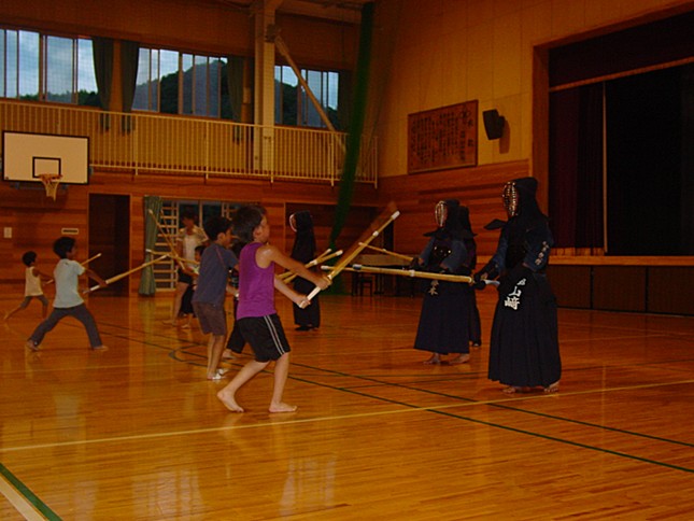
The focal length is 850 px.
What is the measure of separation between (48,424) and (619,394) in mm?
4116

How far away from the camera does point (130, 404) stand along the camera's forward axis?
19.4 ft

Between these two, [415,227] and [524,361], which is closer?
[524,361]

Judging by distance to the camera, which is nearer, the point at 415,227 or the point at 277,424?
the point at 277,424

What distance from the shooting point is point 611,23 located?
52.6 feet

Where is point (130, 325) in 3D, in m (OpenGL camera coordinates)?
(-3.17, -0.96, -12.52)

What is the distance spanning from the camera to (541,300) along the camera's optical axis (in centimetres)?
642

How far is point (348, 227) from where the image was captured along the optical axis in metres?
24.3

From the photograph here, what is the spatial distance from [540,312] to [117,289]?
1698 cm

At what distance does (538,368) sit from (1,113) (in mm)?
15964

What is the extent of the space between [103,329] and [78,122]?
9939mm

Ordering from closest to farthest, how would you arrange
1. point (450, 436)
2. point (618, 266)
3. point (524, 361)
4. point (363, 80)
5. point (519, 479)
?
point (519, 479) < point (450, 436) < point (524, 361) < point (618, 266) < point (363, 80)

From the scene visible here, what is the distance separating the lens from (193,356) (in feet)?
28.8

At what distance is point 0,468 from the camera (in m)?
4.05

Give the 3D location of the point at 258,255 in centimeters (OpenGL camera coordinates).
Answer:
(-57, 3, -548)

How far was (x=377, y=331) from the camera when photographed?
470 inches

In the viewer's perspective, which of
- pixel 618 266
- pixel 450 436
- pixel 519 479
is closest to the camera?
pixel 519 479

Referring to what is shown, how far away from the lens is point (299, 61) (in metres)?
23.2

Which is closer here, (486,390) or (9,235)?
(486,390)

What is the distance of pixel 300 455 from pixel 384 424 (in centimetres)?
99

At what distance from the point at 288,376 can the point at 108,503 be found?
3.88 m

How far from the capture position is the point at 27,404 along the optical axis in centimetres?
589

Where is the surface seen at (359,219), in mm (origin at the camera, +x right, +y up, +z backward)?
(368, 1179, -24281)
